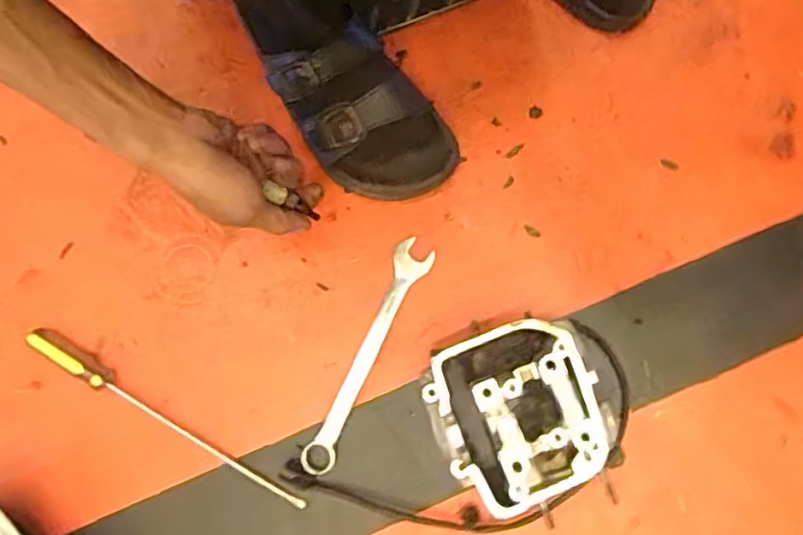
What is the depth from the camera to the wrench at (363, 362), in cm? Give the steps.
Edges: (415, 238), (303, 468)
Physical size across the line of sight: about 21.3 cm
Apparent size = sqrt((415 - 303)^2 + (468 - 238)^2) = 256 px
Focal length: about 590 px
Distance from the camera = focal length * physical size / apparent size = 590 * 21.3 / 256 = 49.1 cm
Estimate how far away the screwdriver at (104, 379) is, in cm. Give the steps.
Edges: (31, 332), (304, 509)
Physical size across the line of sight: about 26.4 cm
Apparent size = sqrt((304 - 31)^2 + (509 - 332)^2) = 325 px
Distance from the camera = focal length * physical size / apparent size = 590 * 26.4 / 325 = 47.9 cm
